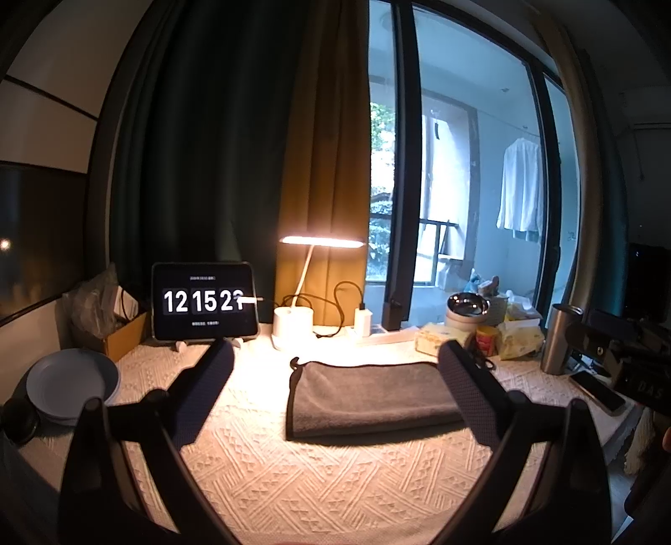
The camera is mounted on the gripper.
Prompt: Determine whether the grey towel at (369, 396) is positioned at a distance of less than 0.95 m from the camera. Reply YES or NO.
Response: YES

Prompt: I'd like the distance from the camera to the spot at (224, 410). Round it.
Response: It's about 0.32 m away.

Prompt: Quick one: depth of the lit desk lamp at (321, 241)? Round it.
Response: The depth is 0.46 m.

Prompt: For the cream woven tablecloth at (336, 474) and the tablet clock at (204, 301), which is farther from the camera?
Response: The farther one is the tablet clock.

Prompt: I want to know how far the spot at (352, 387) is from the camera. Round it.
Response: Roughly 0.41 m from the viewpoint.

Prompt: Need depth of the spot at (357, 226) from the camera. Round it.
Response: Depth: 0.60 m.

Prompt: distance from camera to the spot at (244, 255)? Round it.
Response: The camera is 0.60 m from the spot at (244, 255).

